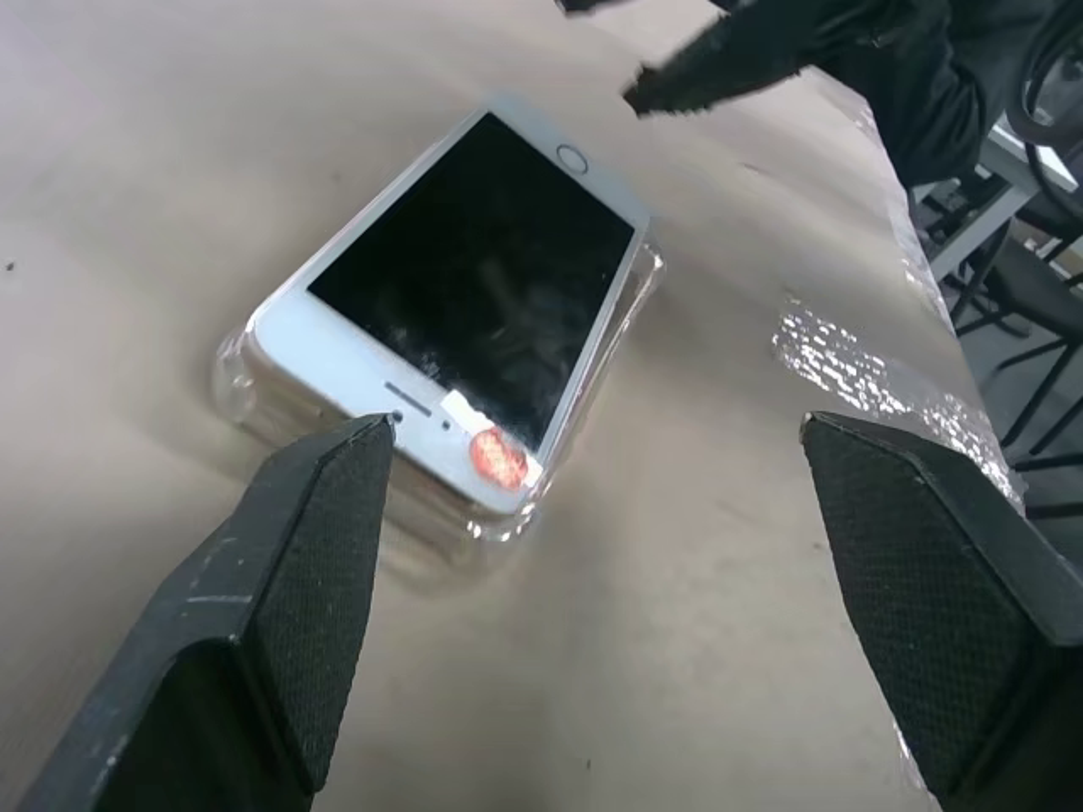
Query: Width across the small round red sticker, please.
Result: roughly 11 mm
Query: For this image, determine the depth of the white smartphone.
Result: Maybe 131 mm.
